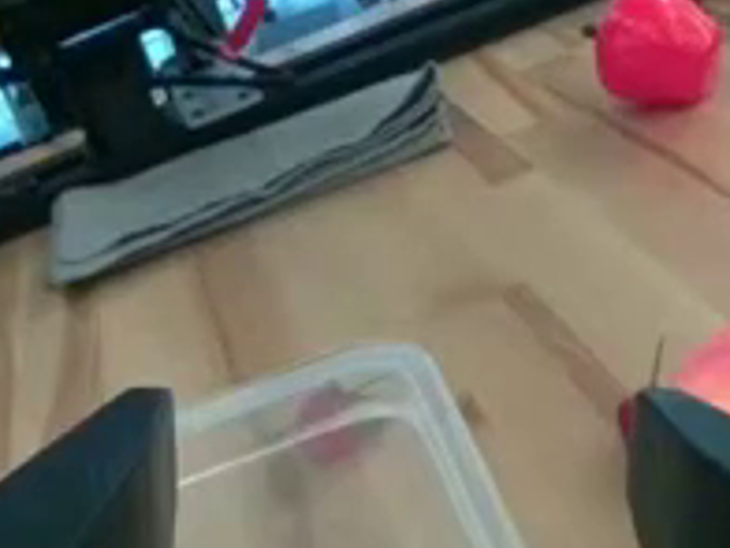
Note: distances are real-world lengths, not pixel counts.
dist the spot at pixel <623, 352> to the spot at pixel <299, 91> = 0.371 metres
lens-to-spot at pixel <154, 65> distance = 0.766 metres
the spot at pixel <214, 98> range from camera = 0.765 metres
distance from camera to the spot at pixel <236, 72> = 0.777 metres
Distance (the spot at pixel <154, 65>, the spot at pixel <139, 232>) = 0.174 metres
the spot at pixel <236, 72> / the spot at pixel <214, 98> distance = 0.026 metres
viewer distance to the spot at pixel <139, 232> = 0.632 metres
